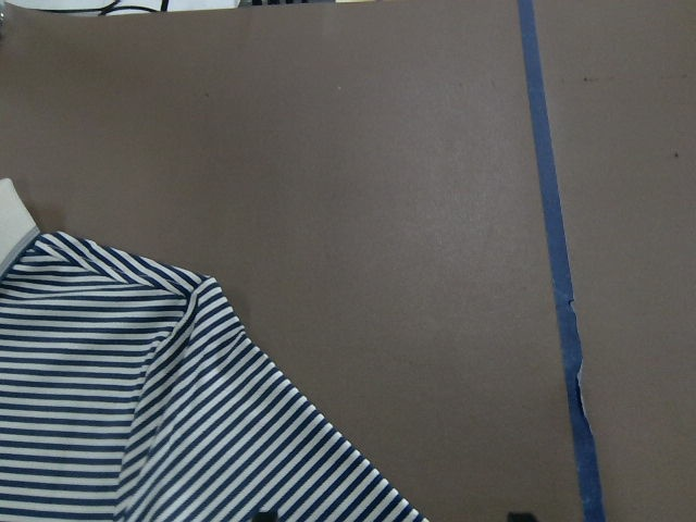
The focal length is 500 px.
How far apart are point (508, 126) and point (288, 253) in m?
0.156

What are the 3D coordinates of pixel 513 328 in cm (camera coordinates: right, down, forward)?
(8.6, 3.7, 26.4)

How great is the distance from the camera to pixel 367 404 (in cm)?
25.6

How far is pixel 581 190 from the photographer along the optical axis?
291 millimetres

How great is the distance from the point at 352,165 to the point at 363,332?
10.4 centimetres

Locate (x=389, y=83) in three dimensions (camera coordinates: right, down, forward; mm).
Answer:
(27, -116, 330)

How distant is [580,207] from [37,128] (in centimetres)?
34.9

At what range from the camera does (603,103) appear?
1.023ft

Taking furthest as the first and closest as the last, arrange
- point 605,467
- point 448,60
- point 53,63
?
1. point 53,63
2. point 448,60
3. point 605,467

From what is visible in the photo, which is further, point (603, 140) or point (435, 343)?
point (603, 140)

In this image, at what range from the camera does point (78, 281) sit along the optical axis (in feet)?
0.956

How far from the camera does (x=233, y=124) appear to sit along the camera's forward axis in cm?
32.6

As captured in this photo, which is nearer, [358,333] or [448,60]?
[358,333]

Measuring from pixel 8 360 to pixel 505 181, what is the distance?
0.298m

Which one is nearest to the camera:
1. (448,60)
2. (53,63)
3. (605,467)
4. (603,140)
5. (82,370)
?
(605,467)

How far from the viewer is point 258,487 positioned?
0.801 ft

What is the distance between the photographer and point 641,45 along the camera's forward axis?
32.6 cm

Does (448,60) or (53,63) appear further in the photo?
(53,63)

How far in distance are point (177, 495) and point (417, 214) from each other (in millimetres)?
193

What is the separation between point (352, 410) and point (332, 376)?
0.020 m

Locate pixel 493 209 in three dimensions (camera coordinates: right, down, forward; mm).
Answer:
(83, -29, 291)

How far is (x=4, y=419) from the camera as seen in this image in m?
0.262

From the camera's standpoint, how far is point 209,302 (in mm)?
270
